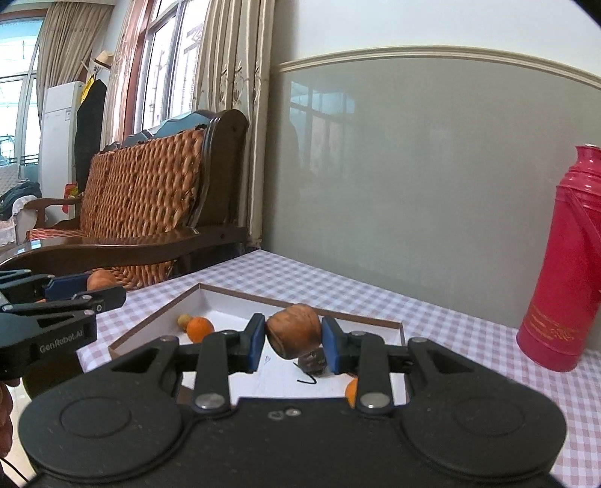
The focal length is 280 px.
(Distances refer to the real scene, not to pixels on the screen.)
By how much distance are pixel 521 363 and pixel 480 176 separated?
33.4cm

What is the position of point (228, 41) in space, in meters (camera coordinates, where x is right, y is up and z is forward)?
(-0.196, 0.626, 0.634)

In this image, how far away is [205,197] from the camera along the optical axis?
2.132 ft

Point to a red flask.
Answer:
[563, 270]

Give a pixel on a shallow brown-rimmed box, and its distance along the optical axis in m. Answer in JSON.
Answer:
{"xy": [150, 323], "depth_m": 0.311}

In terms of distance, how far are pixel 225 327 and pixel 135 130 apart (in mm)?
1752

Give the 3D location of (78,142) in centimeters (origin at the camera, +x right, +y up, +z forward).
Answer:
(-159.4, 81.5, 147.4)

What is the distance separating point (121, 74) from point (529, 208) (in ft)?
6.93

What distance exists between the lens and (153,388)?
5.6 centimetres

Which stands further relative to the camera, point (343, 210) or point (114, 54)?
point (114, 54)

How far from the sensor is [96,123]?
1493mm

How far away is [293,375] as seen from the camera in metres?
0.30

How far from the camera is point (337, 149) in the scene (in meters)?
0.60

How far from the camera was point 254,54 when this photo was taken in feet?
2.04

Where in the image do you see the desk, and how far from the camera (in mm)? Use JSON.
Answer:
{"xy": [469, 338], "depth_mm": 376}

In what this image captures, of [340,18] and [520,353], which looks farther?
[340,18]

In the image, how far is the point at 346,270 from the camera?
64.2 centimetres

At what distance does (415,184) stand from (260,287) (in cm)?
36.6

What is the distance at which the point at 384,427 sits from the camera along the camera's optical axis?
0.05 m

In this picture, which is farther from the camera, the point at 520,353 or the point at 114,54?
the point at 114,54
